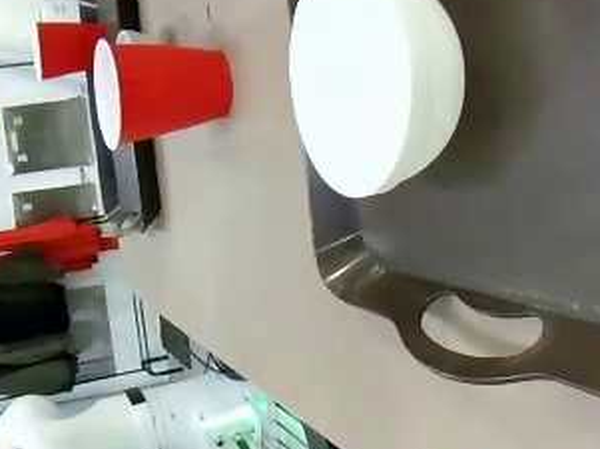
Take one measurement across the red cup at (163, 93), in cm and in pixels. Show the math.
Physical size ~ 7.8 cm
Edges: (163, 44), (163, 134)
Apparent size = 134 - 44 = 90 px
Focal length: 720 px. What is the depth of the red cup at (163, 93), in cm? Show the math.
Depth = focal length * physical size / apparent size = 720 * 7.8 / 90 = 62.4 cm
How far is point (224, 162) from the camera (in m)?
0.67
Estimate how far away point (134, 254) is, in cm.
114.6
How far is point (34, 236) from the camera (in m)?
4.12
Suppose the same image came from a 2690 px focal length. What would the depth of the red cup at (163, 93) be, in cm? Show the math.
Depth = focal length * physical size / apparent size = 2690 * 7.8 / 90 = 233.1 cm
